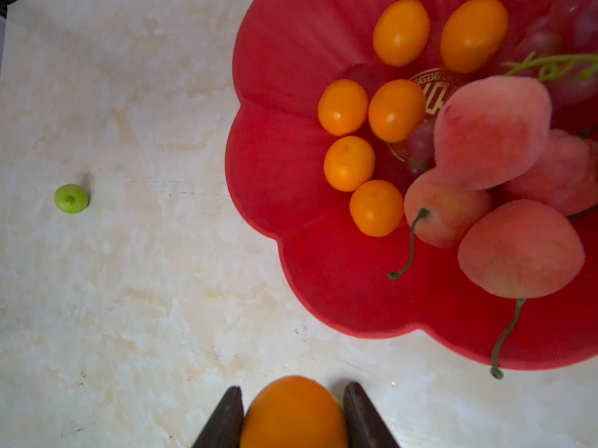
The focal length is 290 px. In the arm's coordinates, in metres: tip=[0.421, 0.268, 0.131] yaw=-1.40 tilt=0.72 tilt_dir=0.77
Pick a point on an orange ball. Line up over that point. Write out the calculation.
Orange ball: pixel (294, 430)
Going straight down, the gripper lands at: (291, 399)
Error right in the picture ≈ 0.008 m
Error up in the picture ≈ 0.000 m
Picture right, in the arm's axes = (cos(yaw), sin(yaw)) = (cos(-1.40), sin(-1.40)) = (0.170, -0.985)
Picture up, in the arm's axes = (-sin(yaw), cos(yaw)) = (0.985, 0.170)
Move = error right × picture right + error up × picture up = 0.008 × (0.170, -0.985) + 0.000 × (0.985, 0.170) = (0.001, -0.008) m
Goal = tip + move = (0.421, 0.268) + (0.001, -0.008) = (0.422, 0.260) m
Length of the move = √(0.001² + (-0.008)²) = 0.008 m
Lined up to begin with (within 0.02 m)? 0.008 < 0.02, so yes
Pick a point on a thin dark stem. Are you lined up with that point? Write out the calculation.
Thin dark stem: pixel (521, 301)
Going straight down, the gripper lands at: (291, 399)
Error right in the picture ≈ 0.080 m
Error up in the picture ≈ 0.026 m
Picture right, in the arm's axes = (cos(yaw), sin(yaw)) = (cos(-1.40), sin(-1.40)) = (0.170, -0.985)
Picture up, in the arm's axes = (-sin(yaw), cos(yaw)) = (0.985, 0.170)
Move = error right × picture right + error up × picture up = 0.080 × (0.170, -0.985) + 0.026 × (0.985, 0.170) = (0.039, -0.074) m
Goal = tip + move = (0.421, 0.268) + (0.039, -0.074) = (0.460, 0.194) m
Length of the move = √(0.039² + (-0.074)²) = 0.084 m
Lined up (within 0.02 m)? 0.084 ≥ 0.02, so no
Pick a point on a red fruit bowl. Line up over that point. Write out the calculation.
Red fruit bowl: pixel (303, 45)
Going straight down, the gripper lands at: (291, 399)
Error right in the picture ≈ -0.028 m, after correcting for the viewing angle (in raw pixels, the point is right of the landing spot)
Error up in the picture ≈ 0.182 m
Picture right, in the arm's axes = (cos(yaw), sin(yaw)) = (cos(-1.40), sin(-1.40)) = (0.170, -0.985)
Picture up, in the arm's axes = (-sin(yaw), cos(yaw)) = (0.985, 0.170)
Move = error right × picture right + error up × picture up = -0.028 × (0.170, -0.985) + 0.182 × (0.985, 0.170) = (0.175, 0.059) m
Goal = tip + move = (0.421, 0.268) + (0.175, 0.059) = (0.596, 0.327) m
Length of the move = √(0.175² + 0.059²) = 0.185 m
Lined up to begin with (within 0.02 m)? 0.185 ≥ 0.02, so no
